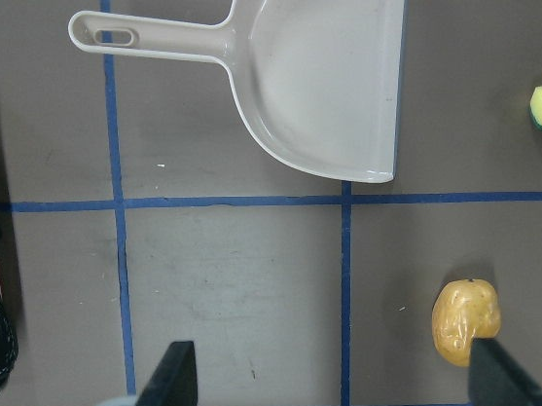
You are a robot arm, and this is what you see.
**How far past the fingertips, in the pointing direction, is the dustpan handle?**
10.2 inches

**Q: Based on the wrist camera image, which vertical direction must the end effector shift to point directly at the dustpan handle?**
up

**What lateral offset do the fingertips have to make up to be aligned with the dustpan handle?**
6.1 inches left

